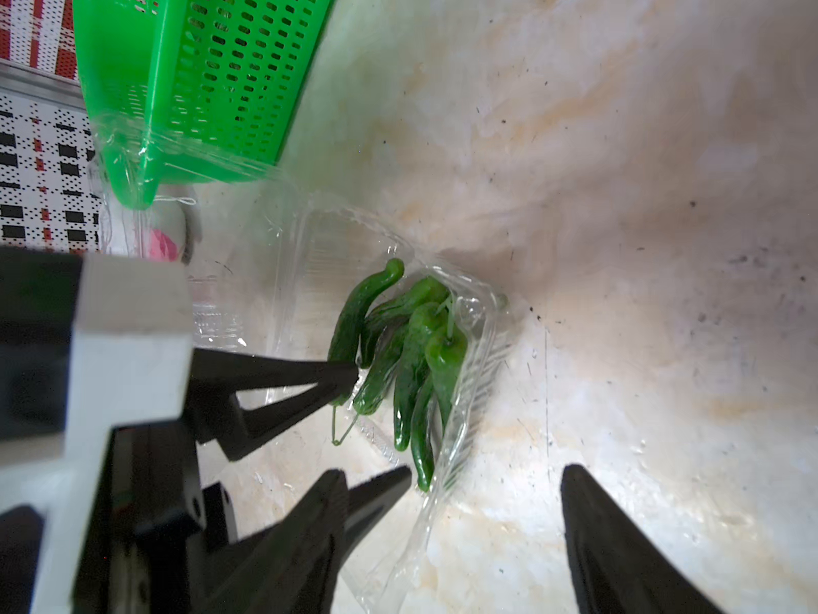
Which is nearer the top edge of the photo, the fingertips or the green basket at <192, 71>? the green basket at <192, 71>
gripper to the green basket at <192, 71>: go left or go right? left
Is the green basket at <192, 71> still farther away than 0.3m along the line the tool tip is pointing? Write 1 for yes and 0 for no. 0
